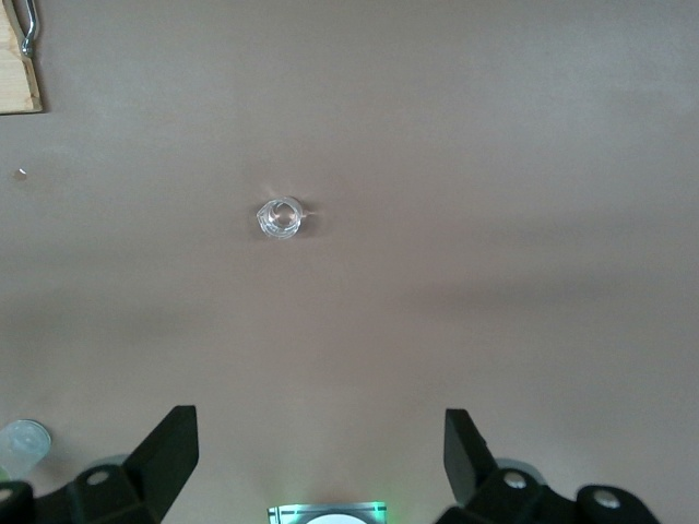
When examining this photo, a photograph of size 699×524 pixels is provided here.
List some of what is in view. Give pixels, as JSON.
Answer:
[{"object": "glass", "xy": [282, 218]}]

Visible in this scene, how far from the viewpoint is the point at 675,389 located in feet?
2.14

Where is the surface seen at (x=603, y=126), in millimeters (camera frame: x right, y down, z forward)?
(325, -178, 542)

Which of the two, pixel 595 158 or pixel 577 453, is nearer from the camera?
pixel 595 158

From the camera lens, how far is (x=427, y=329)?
2.022ft

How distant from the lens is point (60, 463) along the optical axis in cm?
66.7

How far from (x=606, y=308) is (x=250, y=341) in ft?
1.71

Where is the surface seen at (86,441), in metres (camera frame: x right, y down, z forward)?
(-0.417, 0.279, 0.657)

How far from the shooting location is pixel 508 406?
655 mm

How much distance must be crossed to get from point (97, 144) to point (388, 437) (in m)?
0.59

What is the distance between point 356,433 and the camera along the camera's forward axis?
66.3 centimetres

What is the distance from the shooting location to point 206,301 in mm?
598

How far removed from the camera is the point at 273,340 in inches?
24.27

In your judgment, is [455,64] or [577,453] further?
[577,453]

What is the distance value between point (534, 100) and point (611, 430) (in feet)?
1.73

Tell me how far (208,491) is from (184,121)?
57.7 centimetres

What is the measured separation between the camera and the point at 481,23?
507 mm

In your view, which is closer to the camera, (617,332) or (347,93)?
(347,93)
